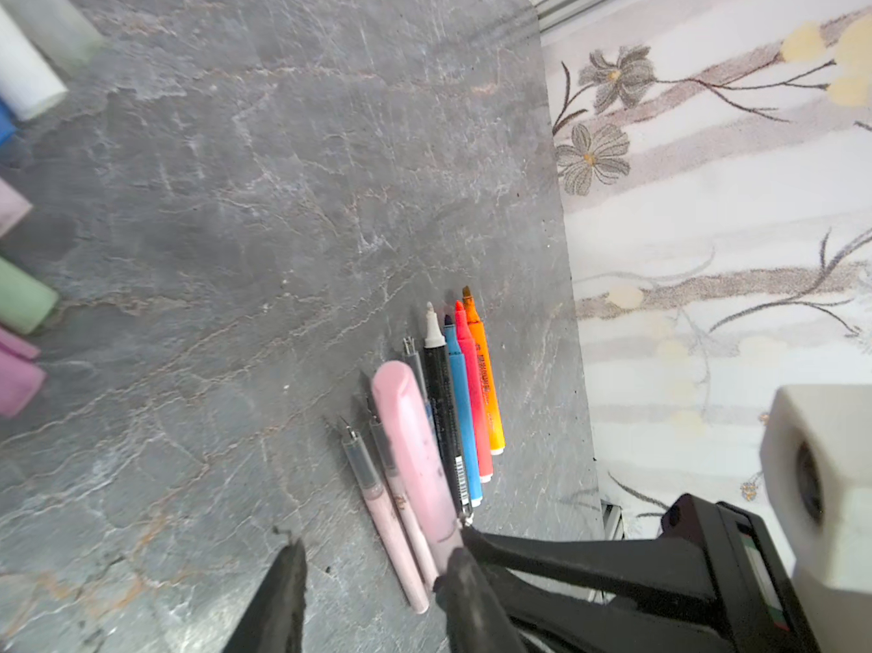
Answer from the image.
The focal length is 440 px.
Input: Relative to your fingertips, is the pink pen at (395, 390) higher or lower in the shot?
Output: higher
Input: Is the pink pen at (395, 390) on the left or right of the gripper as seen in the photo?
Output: right
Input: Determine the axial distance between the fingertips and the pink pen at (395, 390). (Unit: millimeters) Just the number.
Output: 108
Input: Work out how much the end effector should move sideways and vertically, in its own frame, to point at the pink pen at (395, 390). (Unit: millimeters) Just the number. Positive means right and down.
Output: [11, 35]
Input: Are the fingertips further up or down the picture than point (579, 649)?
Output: up
